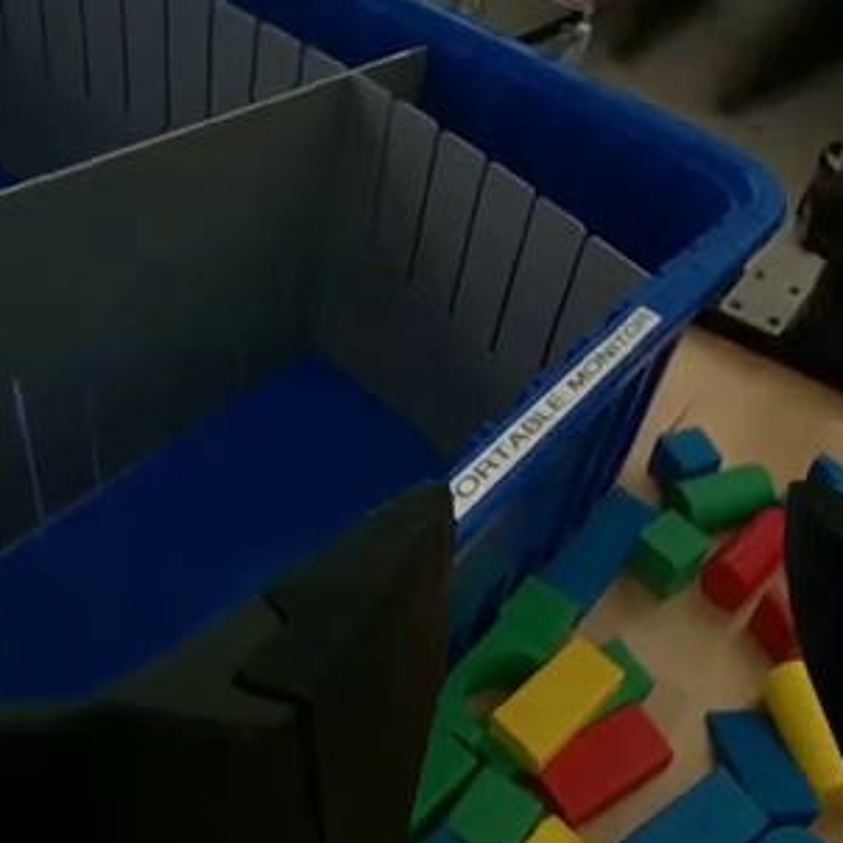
**How wide is the yellow block seen at 548,710, so I know how far to open the claw (millimeters)? Roughly is fine.**
Roughly 30 millimetres

**Depth estimate for the red block seen at 609,760, please. Measure in millimeters. Roughly is fine.**
Roughly 394 millimetres

**Using depth, how far is the red block seen at 609,760 from the yellow block seen at 548,710 (millimeters)? Roughly is fine.**
Roughly 35 millimetres

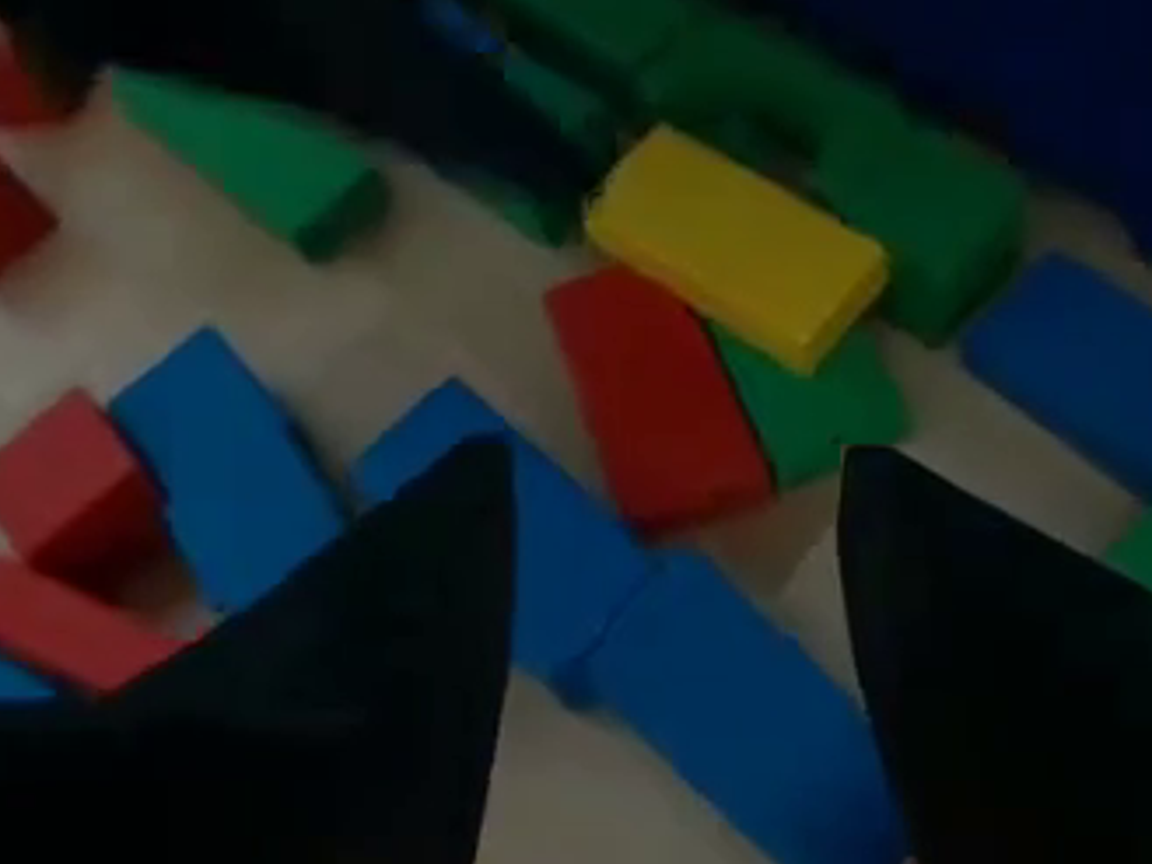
**How wide is the red block seen at 681,452, so I know how far to open the claw (millimeters)? Roughly is fine.**
Roughly 30 millimetres

**Depth estimate for the red block seen at 681,452, please. Measure in millimeters. Roughly is fine.**
Roughly 232 millimetres

**Using depth, how far is the longer yellow block seen at 782,274 from the red block seen at 681,452 (millimeters)? Roughly is fine.**
Roughly 42 millimetres

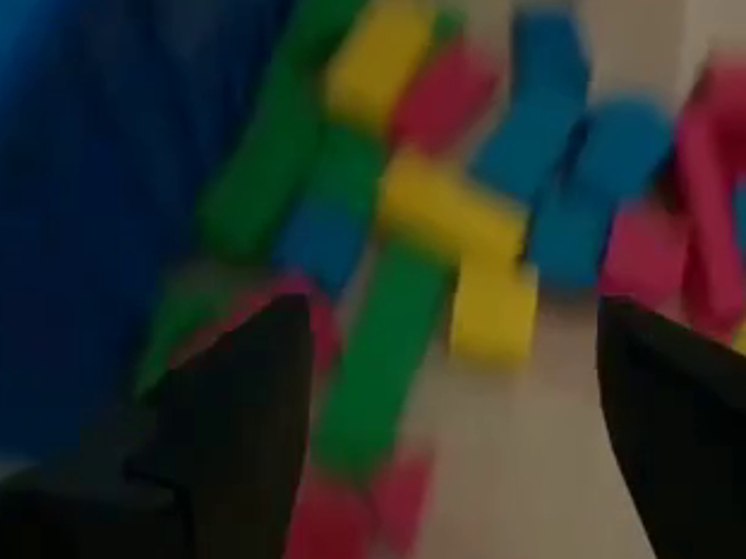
**How wide is the small yellow block seen at 495,291, so I know how far to open the claw (millimeters)? Roughly is fine.**
Roughly 30 millimetres

**Depth estimate for the red block seen at 447,94, please. Measure in millimeters. Roughly is fine.**
Roughly 352 millimetres

**Using depth, how far is the small yellow block seen at 495,291 from the red block seen at 447,94 (millimeters)? Roughly is fine.**
Roughly 100 millimetres

